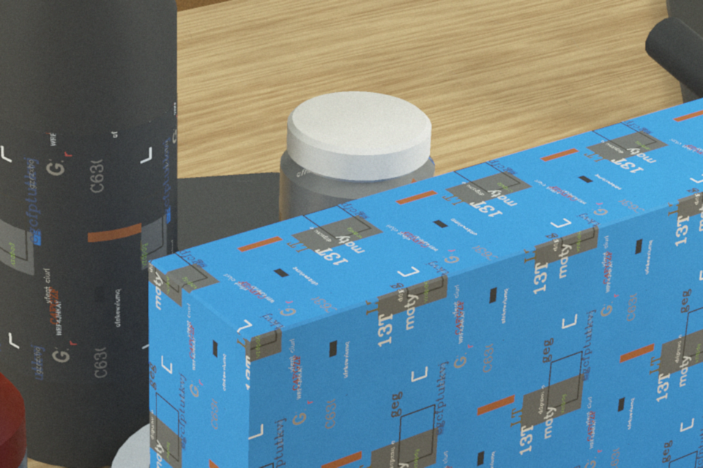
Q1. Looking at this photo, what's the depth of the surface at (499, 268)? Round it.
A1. 66 cm.

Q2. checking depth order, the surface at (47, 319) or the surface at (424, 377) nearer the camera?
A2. Going with the surface at (424, 377).

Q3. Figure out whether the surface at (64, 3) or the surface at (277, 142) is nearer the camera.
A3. The surface at (64, 3) sits closer.

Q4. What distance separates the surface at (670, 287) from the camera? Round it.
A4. Maybe 72 cm.

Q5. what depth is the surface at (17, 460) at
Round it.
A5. It's roughly 73 cm from the lens.

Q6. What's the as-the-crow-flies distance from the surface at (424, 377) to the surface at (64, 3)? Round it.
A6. About 23 cm.

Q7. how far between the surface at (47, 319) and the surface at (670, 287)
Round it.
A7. Roughly 27 cm.

